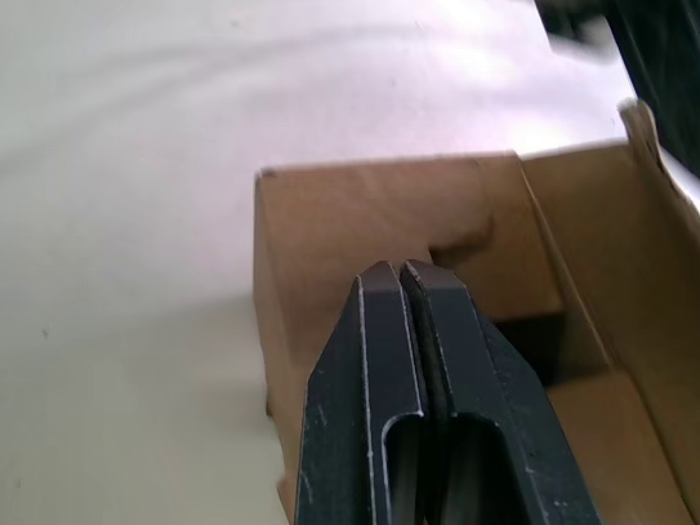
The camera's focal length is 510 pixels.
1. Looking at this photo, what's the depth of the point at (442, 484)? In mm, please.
63 mm
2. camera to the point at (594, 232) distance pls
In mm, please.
106 mm
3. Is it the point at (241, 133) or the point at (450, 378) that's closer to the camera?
the point at (450, 378)
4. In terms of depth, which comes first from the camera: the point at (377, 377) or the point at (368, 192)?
the point at (377, 377)
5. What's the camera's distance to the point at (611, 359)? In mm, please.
102 mm
